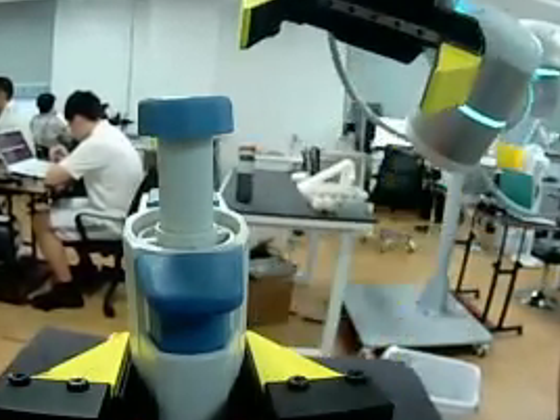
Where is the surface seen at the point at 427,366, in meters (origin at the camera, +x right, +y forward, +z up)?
(0.632, 1.700, -0.646)

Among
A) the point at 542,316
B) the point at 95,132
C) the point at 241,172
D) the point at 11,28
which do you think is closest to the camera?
the point at 241,172

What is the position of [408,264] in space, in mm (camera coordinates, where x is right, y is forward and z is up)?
(1108, 3677, -469)

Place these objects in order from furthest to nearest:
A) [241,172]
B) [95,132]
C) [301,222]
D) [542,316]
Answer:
[542,316] → [95,132] → [241,172] → [301,222]

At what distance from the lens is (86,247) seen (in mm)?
2282

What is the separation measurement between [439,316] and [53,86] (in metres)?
5.061

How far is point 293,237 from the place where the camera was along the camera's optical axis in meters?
4.029

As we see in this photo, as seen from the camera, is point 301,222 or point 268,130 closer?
point 301,222

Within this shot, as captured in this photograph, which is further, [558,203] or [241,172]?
[558,203]

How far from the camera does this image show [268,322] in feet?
8.040

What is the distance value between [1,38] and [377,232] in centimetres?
528.7

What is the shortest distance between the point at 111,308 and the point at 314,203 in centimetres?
126.3

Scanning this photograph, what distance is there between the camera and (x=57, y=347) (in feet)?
2.209

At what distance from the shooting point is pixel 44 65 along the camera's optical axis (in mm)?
4890

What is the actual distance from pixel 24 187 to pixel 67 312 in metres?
0.755

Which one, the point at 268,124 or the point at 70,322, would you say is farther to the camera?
the point at 268,124

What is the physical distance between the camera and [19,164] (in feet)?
7.457

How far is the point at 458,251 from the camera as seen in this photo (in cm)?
404.9

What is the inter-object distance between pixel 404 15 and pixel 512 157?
463.2cm

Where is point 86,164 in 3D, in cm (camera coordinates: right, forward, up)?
(-101.2, 217.1, 23.6)

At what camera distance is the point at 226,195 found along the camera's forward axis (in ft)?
6.878

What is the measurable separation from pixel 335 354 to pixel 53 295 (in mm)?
1587

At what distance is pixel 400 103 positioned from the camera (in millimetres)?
5445
